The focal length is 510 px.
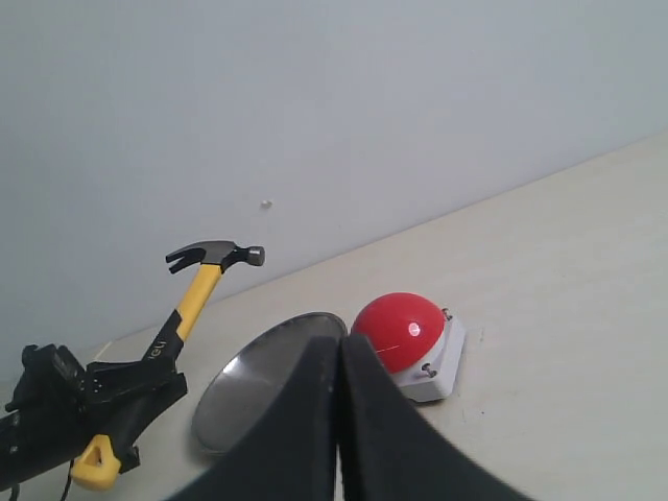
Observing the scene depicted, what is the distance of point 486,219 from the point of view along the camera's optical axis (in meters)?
0.630

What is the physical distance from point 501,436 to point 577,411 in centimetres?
5.4

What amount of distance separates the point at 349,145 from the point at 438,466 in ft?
2.034

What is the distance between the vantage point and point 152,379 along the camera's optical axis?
0.441m

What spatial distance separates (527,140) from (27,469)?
596mm

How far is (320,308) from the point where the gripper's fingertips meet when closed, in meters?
0.555

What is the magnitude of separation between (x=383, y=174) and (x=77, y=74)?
434mm

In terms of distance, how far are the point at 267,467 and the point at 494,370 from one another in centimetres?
38.7

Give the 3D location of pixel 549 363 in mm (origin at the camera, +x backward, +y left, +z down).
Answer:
(-396, -166, 101)

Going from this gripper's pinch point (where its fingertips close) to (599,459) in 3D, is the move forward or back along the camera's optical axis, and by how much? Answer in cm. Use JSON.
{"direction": "forward", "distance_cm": 19.4}

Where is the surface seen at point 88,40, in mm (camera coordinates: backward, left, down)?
(-669, 314, -247)

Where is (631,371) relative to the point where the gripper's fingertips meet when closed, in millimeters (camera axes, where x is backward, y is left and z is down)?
(-233, -202, 61)

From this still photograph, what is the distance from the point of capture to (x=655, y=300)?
0.392m

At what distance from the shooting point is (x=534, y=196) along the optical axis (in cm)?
61.6

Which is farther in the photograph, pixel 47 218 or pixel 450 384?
pixel 47 218

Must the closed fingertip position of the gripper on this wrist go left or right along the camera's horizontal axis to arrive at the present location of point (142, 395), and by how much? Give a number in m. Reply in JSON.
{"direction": "left", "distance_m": 0.162}

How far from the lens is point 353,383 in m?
0.093

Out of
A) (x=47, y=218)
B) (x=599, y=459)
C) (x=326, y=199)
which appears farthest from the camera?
(x=47, y=218)

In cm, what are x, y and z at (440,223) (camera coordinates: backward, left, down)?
(-68.8, -14.5, -1.0)

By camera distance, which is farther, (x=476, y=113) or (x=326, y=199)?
(x=326, y=199)

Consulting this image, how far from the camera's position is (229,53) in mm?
636

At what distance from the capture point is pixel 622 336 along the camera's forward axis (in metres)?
0.381

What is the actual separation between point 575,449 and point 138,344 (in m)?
0.793

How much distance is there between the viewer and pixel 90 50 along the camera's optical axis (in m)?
0.677

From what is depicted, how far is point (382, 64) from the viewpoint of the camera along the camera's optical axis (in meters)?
0.605

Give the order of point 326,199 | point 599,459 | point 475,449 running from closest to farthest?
point 599,459, point 475,449, point 326,199
